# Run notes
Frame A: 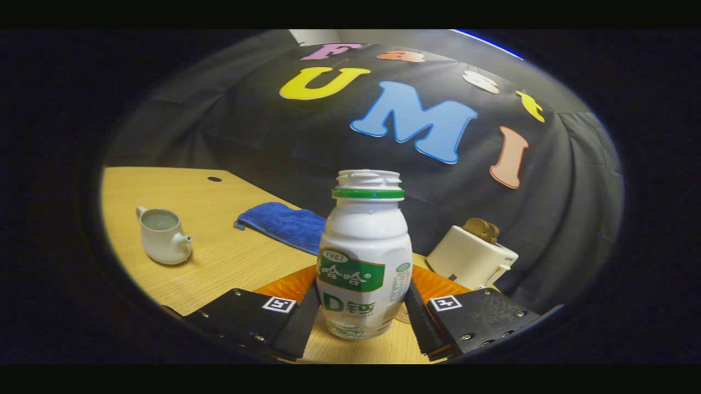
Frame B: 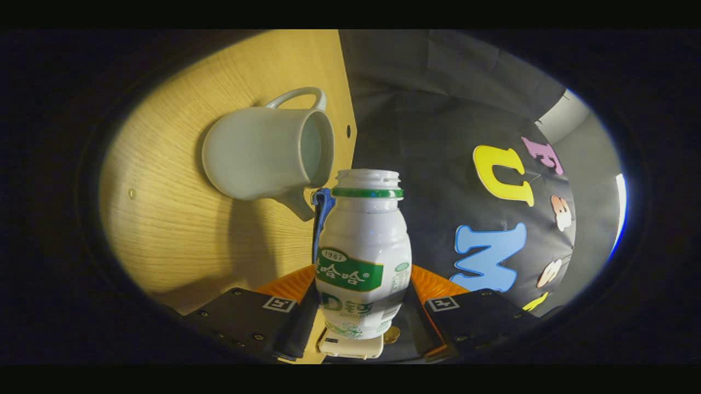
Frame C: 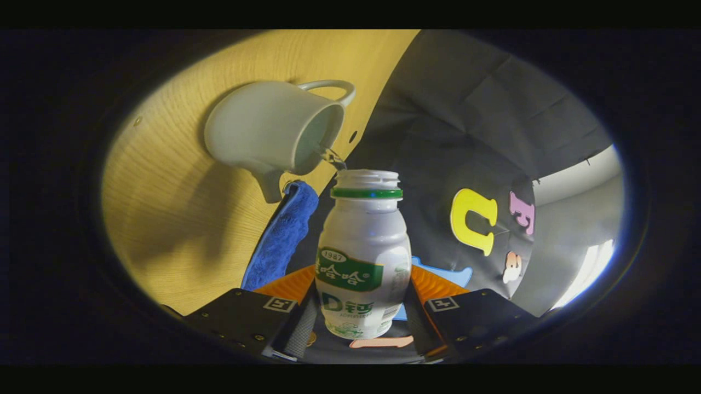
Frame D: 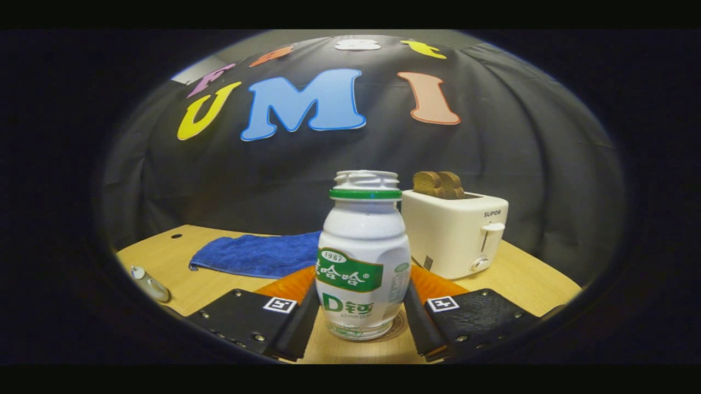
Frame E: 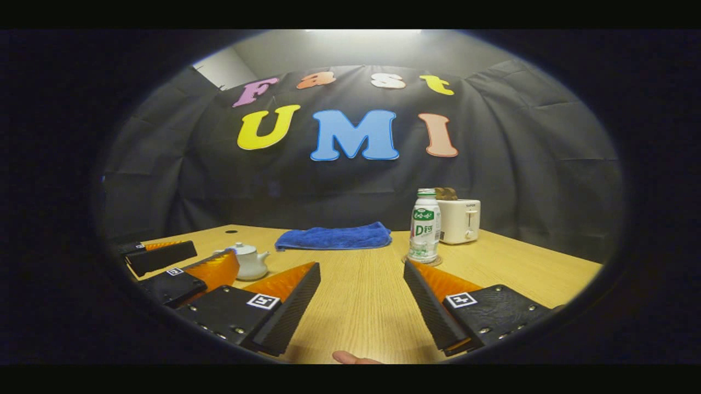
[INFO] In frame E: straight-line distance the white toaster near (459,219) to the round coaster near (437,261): 18.1 centimetres
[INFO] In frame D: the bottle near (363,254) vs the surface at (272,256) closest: the bottle near (363,254)
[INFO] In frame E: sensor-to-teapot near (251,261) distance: 23.4 centimetres
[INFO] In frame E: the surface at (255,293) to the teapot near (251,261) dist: 20.7 centimetres
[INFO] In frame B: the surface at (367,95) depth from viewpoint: 52.5 centimetres
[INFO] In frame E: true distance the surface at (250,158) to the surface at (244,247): 58.3 centimetres
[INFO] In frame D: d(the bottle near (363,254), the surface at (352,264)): 0.9 centimetres
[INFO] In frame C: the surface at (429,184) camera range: 63.9 centimetres
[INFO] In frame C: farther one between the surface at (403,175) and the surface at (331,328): the surface at (403,175)
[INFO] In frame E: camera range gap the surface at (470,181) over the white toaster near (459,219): 20.8 centimetres
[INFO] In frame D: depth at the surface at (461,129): 34.4 centimetres
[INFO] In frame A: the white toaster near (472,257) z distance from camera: 26.9 centimetres
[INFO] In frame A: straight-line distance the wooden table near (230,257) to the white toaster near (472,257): 45.8 centimetres
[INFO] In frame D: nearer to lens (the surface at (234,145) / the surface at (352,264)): the surface at (352,264)
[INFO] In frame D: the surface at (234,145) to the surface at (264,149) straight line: 12.9 centimetres
